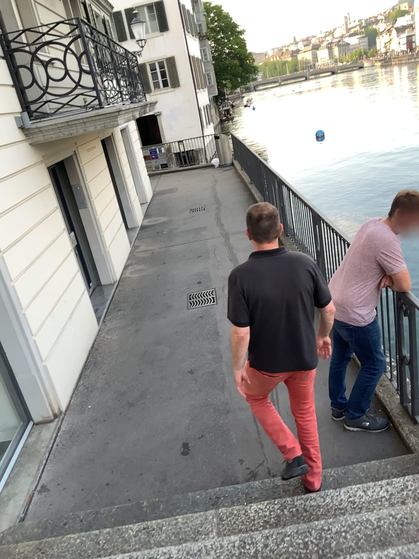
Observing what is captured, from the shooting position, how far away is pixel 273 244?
2.40m

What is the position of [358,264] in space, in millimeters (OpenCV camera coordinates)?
(987, -91, 3111)

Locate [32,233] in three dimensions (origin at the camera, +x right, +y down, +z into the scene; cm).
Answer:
(-176, -44, 462)

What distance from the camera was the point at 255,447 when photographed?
3586 mm

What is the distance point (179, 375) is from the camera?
15.5 feet

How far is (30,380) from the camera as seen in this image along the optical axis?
13.9 ft

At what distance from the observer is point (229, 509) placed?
275 cm

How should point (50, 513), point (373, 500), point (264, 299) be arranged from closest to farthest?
point (264, 299), point (373, 500), point (50, 513)

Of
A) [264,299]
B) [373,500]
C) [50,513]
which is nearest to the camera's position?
[264,299]

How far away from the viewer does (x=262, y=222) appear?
7.66 feet

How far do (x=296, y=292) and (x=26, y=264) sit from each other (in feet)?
9.61

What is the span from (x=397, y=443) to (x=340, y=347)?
2.59ft

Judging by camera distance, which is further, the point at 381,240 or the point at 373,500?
the point at 381,240

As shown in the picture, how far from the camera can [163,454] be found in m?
3.70

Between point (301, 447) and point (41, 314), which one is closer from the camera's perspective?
point (301, 447)

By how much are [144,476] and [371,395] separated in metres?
1.88

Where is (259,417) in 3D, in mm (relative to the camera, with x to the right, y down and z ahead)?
(294, 829, 2770)

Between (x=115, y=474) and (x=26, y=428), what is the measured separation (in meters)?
1.27

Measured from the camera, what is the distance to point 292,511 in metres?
2.57

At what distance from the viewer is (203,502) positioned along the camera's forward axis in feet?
9.94

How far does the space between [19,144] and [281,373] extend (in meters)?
3.62

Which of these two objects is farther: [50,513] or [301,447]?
[50,513]

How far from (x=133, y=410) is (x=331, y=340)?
6.52ft
